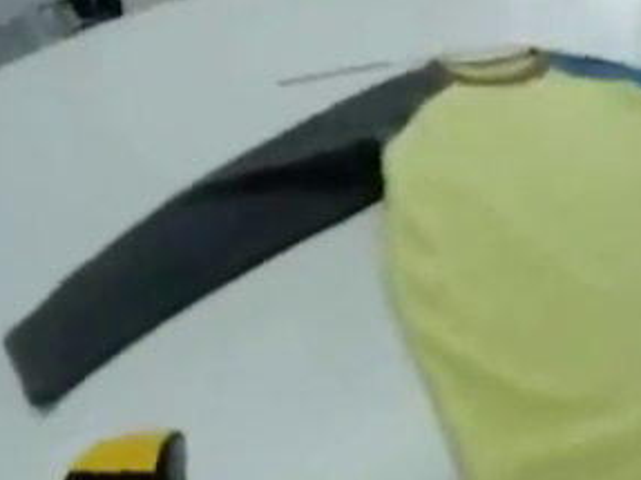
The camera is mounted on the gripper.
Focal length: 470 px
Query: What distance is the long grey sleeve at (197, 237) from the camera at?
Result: about 32.2 centimeters
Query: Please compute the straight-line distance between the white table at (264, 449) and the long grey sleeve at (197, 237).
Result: about 16.0 centimeters
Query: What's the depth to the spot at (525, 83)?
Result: about 40.6 centimeters
